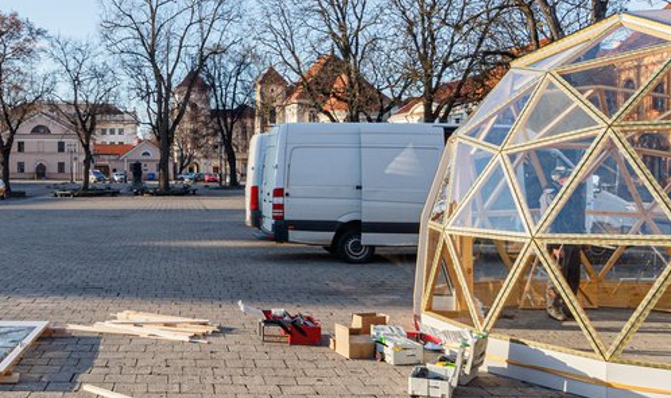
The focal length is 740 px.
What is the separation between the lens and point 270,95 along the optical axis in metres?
48.4

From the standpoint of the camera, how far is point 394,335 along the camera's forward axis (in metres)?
7.73

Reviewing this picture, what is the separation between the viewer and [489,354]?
7550mm

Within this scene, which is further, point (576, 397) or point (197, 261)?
point (197, 261)

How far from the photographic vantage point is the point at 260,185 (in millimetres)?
15944

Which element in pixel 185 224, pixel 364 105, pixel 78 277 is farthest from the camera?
pixel 364 105

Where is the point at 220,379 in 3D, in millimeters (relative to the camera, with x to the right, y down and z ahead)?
(-1061, 1600, 6723)

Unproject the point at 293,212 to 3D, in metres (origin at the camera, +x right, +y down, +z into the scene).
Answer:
(-0.90, 0.24, 14.66)

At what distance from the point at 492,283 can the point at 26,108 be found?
40.9 m

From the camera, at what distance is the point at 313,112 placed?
138 ft

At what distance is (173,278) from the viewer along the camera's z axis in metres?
12.5

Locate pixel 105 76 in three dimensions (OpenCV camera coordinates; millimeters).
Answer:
(-16015, -8515, 49212)

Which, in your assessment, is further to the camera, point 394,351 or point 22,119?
point 22,119

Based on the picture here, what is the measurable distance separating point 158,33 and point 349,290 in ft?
126

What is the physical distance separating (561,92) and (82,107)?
1806 inches

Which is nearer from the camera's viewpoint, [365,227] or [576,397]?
[576,397]

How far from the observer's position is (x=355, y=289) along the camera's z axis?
12.1m

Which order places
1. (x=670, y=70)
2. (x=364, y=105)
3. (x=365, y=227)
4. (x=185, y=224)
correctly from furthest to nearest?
(x=364, y=105) > (x=185, y=224) > (x=365, y=227) > (x=670, y=70)

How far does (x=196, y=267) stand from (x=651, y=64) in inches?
342

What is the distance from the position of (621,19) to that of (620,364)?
3.19 metres

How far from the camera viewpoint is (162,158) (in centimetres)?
4743

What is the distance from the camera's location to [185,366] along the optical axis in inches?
279

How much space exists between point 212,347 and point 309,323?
111 cm
